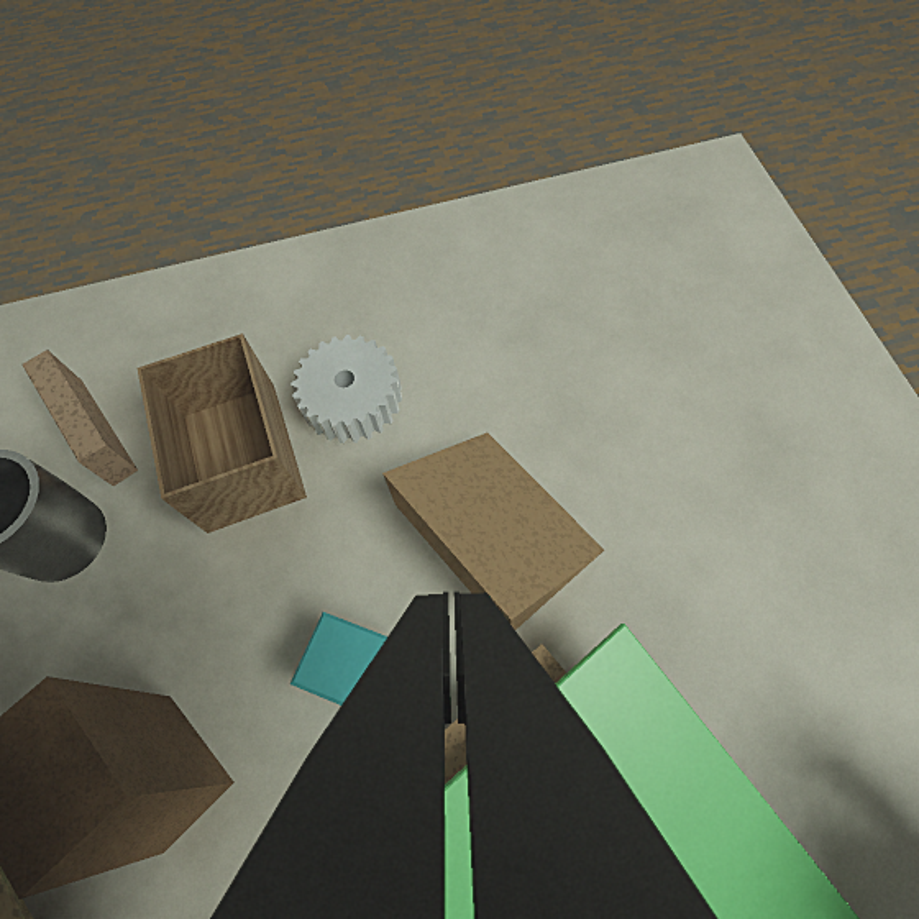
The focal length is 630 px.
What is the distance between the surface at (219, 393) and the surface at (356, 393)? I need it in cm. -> 7.3 centimeters.
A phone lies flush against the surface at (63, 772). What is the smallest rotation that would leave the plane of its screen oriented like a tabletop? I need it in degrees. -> 0°.
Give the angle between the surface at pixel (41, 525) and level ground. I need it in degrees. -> 90°.
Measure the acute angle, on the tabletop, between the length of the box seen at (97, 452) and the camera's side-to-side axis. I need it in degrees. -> 51°.
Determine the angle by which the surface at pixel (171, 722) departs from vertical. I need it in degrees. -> 0°.
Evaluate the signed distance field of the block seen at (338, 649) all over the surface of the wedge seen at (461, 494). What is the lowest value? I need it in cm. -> 3.9 centimeters.
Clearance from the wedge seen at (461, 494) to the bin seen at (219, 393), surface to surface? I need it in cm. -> 4.3 centimeters.
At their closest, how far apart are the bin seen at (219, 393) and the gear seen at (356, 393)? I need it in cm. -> 1.0 centimeters.
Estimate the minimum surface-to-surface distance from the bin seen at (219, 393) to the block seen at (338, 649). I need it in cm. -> 6.4 centimeters.
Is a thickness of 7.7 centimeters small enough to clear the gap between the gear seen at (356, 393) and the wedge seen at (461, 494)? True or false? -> False.
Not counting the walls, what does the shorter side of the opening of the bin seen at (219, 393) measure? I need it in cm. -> 4.6 centimeters.
